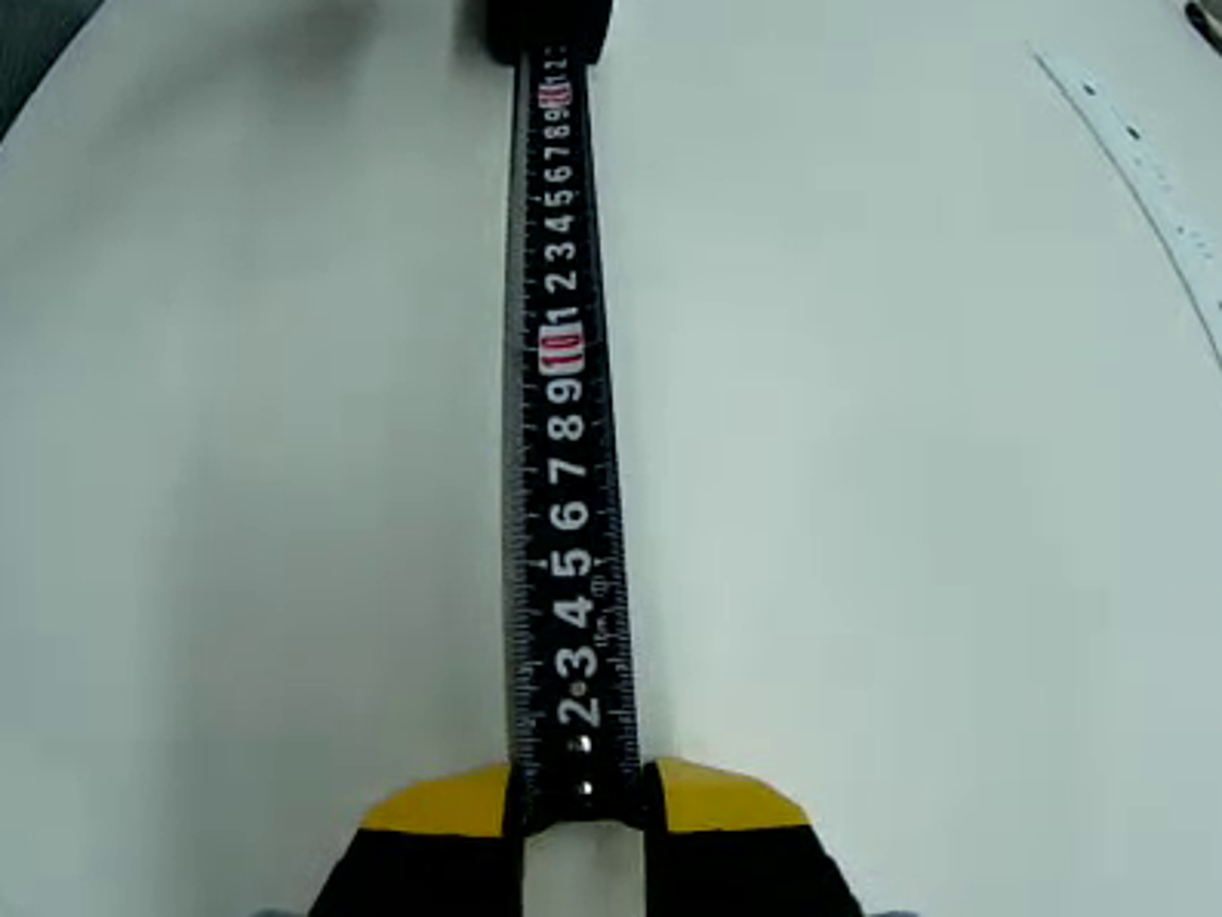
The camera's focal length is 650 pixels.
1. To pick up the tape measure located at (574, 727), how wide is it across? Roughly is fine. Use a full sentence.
The width of the tape measure located at (574, 727) is 0.02 m.
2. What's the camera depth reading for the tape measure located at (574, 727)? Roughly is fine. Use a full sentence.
The tape measure located at (574, 727) sits 0.11 m from the camera.
